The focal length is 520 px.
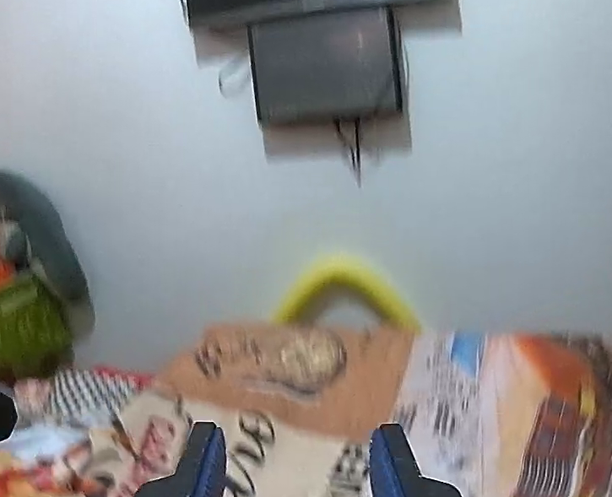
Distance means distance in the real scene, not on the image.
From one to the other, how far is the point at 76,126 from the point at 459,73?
1.21 meters

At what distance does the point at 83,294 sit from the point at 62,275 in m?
0.11

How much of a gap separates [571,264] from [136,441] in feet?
4.11

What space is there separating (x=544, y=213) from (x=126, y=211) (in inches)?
50.22

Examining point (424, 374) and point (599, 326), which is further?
point (599, 326)

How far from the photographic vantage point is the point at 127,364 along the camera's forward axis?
1770 millimetres

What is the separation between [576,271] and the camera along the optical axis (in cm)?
135.8

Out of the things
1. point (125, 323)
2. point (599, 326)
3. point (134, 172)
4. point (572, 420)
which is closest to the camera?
point (572, 420)

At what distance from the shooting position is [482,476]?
48.3 centimetres

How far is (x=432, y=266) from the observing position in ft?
4.78

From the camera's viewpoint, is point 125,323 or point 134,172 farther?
point 125,323

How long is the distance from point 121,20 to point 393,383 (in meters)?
1.41

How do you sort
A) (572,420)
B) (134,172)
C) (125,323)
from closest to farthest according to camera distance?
(572,420) < (134,172) < (125,323)

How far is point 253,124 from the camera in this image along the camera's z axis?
1480 millimetres

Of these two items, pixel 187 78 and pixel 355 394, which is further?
pixel 187 78

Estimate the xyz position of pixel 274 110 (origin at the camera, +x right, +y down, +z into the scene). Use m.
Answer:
(-0.082, -0.373, 1.377)

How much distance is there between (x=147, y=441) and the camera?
23.35 inches

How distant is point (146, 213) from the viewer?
1617 millimetres

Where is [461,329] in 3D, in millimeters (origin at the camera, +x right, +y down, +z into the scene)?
(459, 231, 1479)

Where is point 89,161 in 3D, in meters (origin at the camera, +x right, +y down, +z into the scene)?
(-0.712, -0.304, 1.620)

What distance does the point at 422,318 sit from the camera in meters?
1.50

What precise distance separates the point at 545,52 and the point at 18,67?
5.605 ft

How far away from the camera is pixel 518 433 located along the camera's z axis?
52.7 cm
